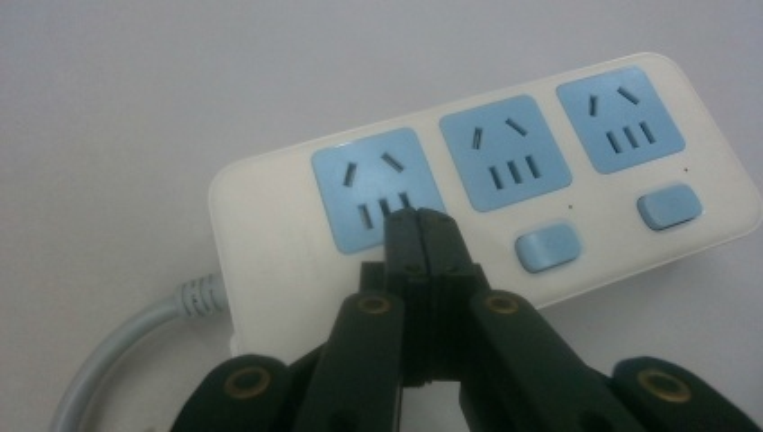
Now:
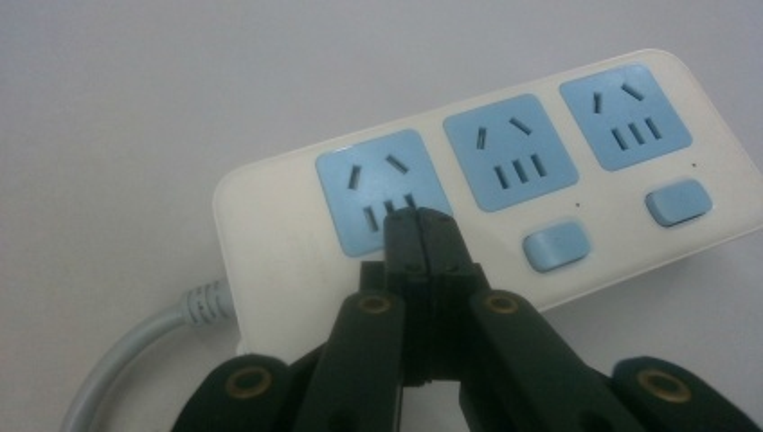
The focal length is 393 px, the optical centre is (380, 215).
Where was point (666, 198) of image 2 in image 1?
[658, 202]
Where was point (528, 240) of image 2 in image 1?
[520, 240]
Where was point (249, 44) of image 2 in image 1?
[247, 36]
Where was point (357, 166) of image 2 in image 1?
[352, 163]
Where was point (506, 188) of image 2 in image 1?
[500, 188]
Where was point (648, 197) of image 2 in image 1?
[640, 200]
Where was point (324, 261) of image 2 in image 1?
[318, 258]
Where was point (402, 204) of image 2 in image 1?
[397, 202]
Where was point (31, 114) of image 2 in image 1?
[26, 102]
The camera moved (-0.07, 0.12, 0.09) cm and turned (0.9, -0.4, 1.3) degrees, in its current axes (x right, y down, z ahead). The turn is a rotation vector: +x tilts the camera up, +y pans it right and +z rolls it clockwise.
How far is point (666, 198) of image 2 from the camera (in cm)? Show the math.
In image 1: (658, 202)
Lens distortion: small
With the camera's turn undone = (658, 202) rotated by (-0.9, 0.4, -1.3) degrees = (662, 202)
Disparity in x = 662 − 666 = -4 px, too small to triangulate
Estimated depth ≈ 11.7 cm
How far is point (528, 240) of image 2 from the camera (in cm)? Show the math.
In image 1: (520, 240)
Lens distortion: small
With the camera's turn undone = (520, 240) rotated by (-0.9, 0.4, -1.3) degrees = (524, 243)
Disparity in x = 524 − 528 = -4 px, too small to triangulate
Estimated depth ≈ 11.3 cm
